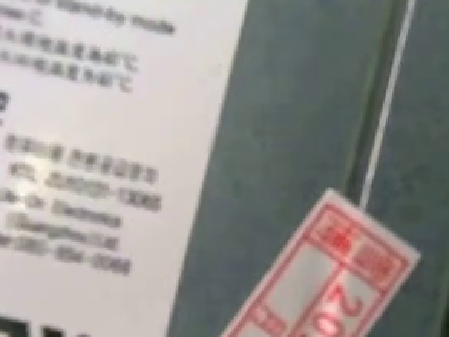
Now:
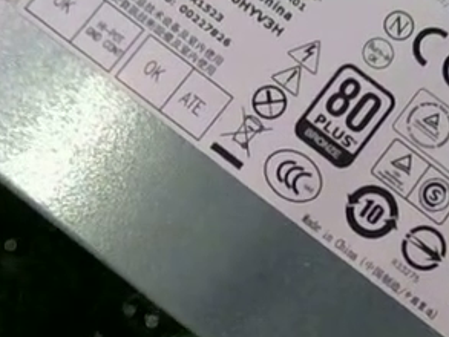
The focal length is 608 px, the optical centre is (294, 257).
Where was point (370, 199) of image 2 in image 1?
out of view
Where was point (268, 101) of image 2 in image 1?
out of view
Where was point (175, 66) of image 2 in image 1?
out of view
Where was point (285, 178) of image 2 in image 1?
out of view
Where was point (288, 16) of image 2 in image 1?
out of view
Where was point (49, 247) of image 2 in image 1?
out of view
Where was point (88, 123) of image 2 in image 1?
out of view
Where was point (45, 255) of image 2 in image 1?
out of view
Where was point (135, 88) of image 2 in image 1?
out of view
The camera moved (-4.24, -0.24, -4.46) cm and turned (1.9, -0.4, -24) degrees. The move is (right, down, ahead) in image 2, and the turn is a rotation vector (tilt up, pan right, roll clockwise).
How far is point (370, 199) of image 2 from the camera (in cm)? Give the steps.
Match in image 1: out of view, so can't triangulate
Estimated depth ≈ 7.9 cm
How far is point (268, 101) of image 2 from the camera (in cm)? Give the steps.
Match in image 1: out of view, so can't triangulate
Estimated depth ≈ 7.9 cm
